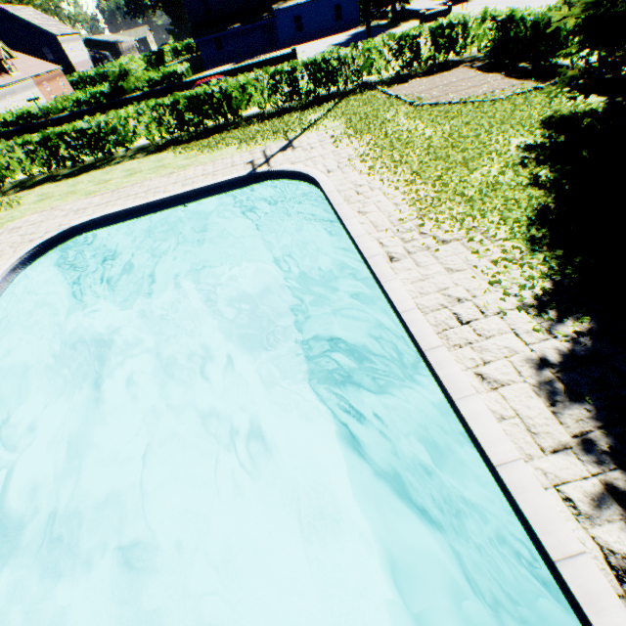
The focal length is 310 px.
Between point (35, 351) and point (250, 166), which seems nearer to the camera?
point (35, 351)

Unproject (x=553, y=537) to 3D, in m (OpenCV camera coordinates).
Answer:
(2.24, 2.09, 2.92)

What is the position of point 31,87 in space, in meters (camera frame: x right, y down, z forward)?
(-34.51, -27.66, 38.41)

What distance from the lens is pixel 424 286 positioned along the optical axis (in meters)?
5.56

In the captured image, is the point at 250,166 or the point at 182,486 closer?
the point at 182,486

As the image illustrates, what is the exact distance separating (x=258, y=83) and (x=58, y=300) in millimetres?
13350

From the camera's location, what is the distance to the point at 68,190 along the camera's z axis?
13.9 meters

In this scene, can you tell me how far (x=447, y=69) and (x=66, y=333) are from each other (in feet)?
68.4

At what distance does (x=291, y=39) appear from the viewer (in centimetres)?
3866

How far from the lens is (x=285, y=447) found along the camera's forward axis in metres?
6.63

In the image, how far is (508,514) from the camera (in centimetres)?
355

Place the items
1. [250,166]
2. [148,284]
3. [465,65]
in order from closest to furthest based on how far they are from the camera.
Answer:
[250,166]
[148,284]
[465,65]

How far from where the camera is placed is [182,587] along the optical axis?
522 cm

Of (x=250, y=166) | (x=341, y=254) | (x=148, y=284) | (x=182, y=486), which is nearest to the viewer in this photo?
(x=182, y=486)

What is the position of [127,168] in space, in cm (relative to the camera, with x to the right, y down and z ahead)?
(-860, -669, 1452)

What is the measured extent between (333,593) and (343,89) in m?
19.8

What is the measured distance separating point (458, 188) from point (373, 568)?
7935mm

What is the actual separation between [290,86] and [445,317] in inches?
635

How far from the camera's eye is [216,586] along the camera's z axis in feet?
16.9

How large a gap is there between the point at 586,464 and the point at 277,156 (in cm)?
1210

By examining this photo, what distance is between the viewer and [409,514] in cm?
532

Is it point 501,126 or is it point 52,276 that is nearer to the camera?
point 501,126

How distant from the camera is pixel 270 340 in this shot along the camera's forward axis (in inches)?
357
